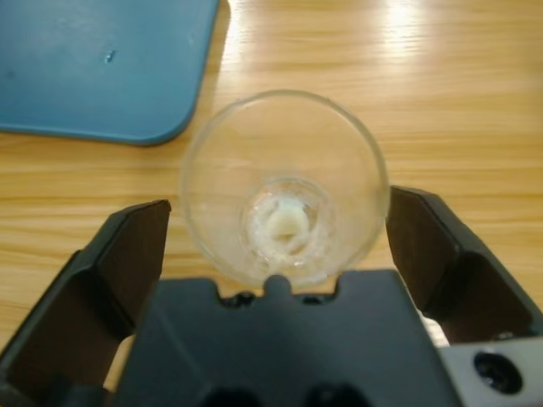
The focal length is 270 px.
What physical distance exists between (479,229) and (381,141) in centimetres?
8.2

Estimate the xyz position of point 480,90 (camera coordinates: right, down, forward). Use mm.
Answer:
(144, -78, 187)

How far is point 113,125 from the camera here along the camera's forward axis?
20.2 cm

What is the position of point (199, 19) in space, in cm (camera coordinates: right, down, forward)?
(-5.7, -14.5, 22.2)

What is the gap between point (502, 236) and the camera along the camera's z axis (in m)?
0.160

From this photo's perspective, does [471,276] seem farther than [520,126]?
No

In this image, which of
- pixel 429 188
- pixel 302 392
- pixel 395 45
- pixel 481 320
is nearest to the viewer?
pixel 302 392

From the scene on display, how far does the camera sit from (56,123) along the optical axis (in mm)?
207

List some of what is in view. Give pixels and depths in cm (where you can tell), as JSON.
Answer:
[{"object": "blue tray", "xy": [87, 57], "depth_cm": 22.2}, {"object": "clear glass tumbler", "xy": [282, 187]}]

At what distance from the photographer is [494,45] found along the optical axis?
0.642 ft

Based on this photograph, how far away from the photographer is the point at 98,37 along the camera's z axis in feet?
0.745

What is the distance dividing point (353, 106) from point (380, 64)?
0.129 ft

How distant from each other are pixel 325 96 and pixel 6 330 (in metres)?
0.269

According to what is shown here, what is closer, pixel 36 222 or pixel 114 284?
pixel 114 284

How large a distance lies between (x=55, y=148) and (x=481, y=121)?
30.3 centimetres

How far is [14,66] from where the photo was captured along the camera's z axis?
228mm

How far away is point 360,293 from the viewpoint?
0.053 m

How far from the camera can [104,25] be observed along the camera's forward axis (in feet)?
0.754
